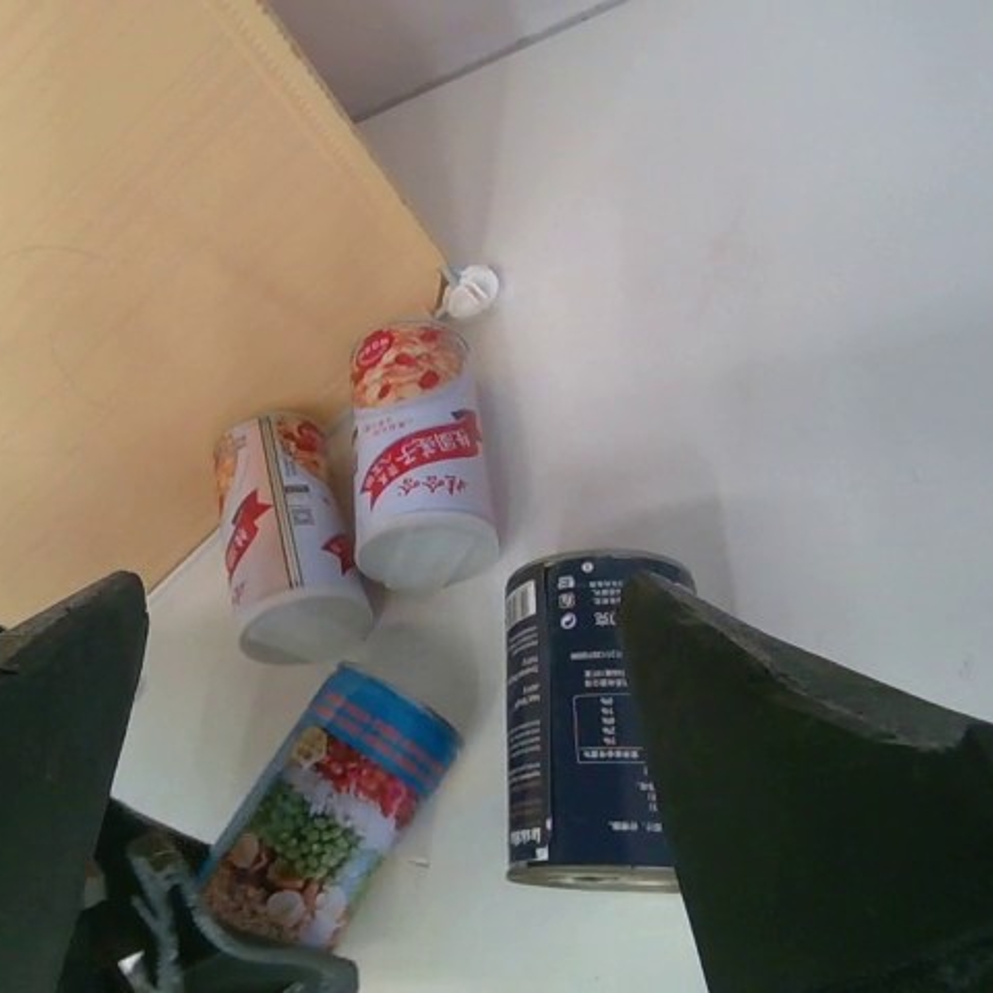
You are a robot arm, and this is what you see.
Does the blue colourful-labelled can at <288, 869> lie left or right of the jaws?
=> left
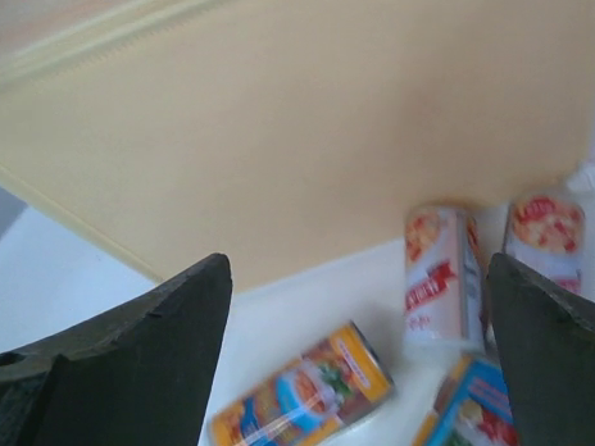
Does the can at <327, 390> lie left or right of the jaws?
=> left
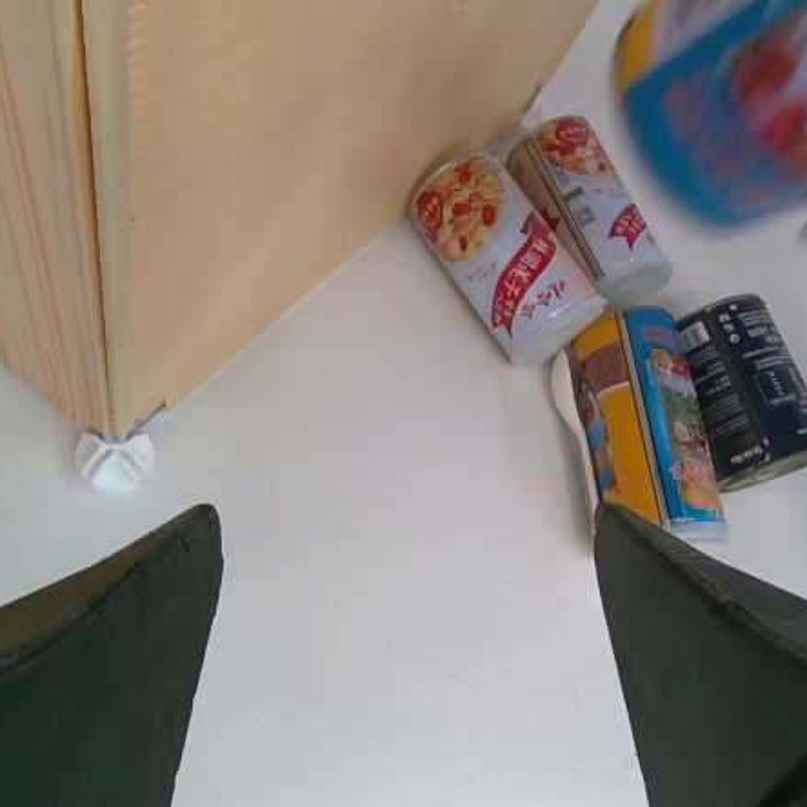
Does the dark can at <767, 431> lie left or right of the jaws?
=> right
